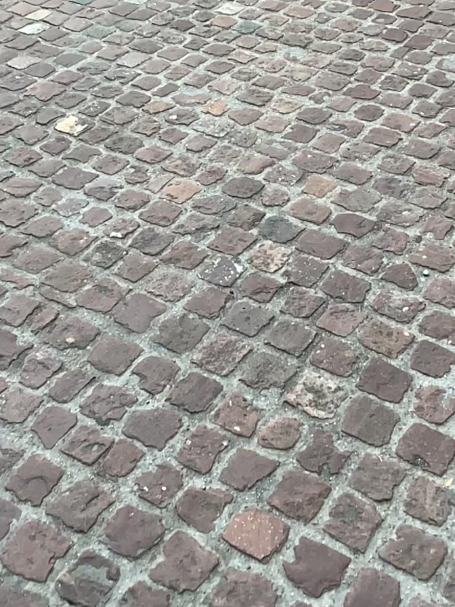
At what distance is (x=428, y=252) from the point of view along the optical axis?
2.14 metres

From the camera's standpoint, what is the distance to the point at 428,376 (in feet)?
6.03

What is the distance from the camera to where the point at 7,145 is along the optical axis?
2591 mm

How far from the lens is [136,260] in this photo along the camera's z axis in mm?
2159

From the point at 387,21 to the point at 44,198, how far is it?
1.53 m

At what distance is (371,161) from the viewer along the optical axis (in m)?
2.45

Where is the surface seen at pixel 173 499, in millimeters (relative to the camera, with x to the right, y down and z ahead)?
(-98, 352, 1629)

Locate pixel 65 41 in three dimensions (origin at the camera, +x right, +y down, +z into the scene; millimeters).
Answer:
(-589, -948, 3125)

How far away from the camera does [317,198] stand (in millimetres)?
2329

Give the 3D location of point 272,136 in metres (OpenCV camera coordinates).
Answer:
(0.13, -0.49, 2.57)

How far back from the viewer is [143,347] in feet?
6.33

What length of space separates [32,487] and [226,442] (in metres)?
0.37

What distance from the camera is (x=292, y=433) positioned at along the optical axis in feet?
5.68

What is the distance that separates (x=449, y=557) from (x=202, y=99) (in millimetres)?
1693

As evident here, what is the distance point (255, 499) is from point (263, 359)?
352 mm

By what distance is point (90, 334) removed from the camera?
1.97 m

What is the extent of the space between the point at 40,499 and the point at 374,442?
63 cm
